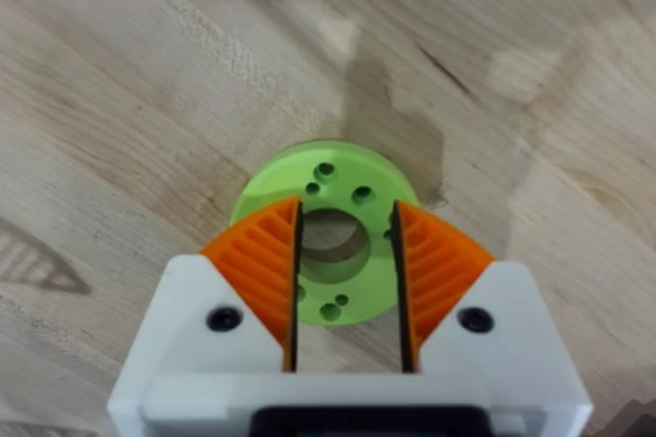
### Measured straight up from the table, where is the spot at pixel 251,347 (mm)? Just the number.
125

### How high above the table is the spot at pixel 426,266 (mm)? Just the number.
90

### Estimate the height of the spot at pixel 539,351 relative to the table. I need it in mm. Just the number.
129

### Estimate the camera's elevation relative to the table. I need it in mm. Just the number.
209

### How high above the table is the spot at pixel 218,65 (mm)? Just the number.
0

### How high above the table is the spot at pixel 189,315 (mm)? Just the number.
116

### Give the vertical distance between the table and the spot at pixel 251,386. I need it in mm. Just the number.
138

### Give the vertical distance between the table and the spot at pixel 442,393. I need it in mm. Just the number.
143

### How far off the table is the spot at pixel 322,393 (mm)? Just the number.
142

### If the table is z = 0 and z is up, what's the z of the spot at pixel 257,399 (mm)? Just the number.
142

